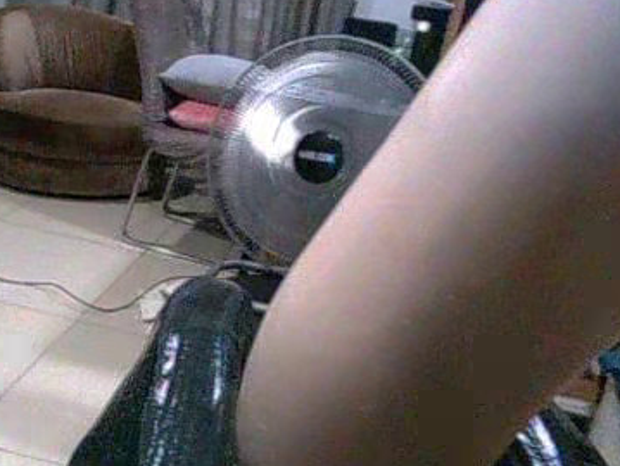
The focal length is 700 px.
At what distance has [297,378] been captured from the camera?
0.06 meters

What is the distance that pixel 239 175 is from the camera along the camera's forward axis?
1246 millimetres

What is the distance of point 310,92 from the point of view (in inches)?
48.55

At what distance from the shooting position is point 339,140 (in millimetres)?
1194

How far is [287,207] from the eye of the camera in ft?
3.97

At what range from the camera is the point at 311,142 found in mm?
1201

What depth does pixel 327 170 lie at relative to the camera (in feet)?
3.89
